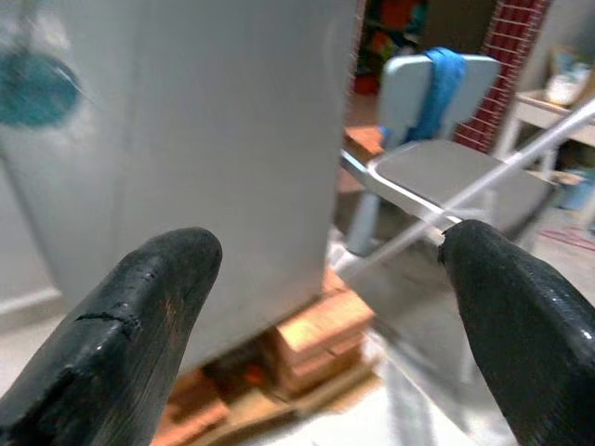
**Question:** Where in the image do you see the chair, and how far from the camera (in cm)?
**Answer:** (437, 167), 90.5 cm

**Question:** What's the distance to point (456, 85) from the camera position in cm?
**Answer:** 95.2

